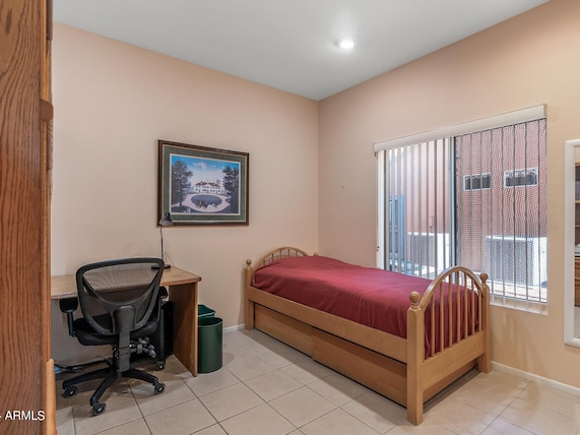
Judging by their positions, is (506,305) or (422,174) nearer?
(506,305)

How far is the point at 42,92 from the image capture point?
24.2 inches

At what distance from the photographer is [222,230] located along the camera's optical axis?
3.48 m

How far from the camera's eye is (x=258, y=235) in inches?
148

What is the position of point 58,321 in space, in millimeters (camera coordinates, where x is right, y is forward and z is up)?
(-1844, 2626, -830)

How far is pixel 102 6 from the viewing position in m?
2.42

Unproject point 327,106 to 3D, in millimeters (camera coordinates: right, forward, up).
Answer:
(491, 4176, 1443)

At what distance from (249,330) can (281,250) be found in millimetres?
985

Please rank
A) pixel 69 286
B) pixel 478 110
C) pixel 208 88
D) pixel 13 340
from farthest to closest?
1. pixel 208 88
2. pixel 478 110
3. pixel 69 286
4. pixel 13 340

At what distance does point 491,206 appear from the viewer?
261 centimetres

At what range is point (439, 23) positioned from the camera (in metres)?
2.57

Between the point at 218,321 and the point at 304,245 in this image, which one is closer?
the point at 218,321

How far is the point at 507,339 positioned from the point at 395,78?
2633mm

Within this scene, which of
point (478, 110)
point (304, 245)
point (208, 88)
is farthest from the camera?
point (304, 245)

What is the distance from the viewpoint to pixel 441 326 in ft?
6.88

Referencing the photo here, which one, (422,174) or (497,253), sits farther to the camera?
(422,174)

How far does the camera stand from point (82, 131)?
2.72m

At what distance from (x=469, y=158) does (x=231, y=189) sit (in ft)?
7.64

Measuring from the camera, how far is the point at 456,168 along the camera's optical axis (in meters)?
2.85

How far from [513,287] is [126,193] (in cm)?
334

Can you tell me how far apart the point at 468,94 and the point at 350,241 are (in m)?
1.92

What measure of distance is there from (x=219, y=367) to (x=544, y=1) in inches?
146

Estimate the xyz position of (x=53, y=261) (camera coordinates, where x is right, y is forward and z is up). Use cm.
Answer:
(-186, 259, -35)
